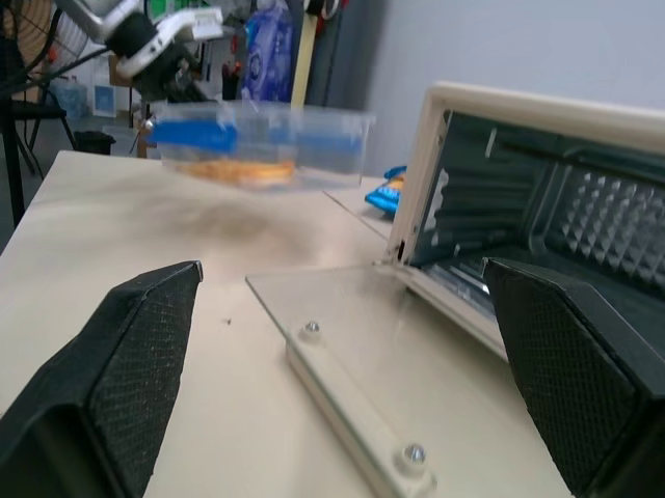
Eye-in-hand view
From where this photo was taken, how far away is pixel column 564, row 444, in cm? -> About 7.0cm.
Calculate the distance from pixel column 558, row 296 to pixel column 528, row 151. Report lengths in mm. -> About 324mm.
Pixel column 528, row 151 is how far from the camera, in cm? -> About 35.3cm.
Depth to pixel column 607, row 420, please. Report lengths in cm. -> About 6.1cm.
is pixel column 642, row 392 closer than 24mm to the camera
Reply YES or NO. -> NO.
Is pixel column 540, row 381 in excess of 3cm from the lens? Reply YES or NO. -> YES.
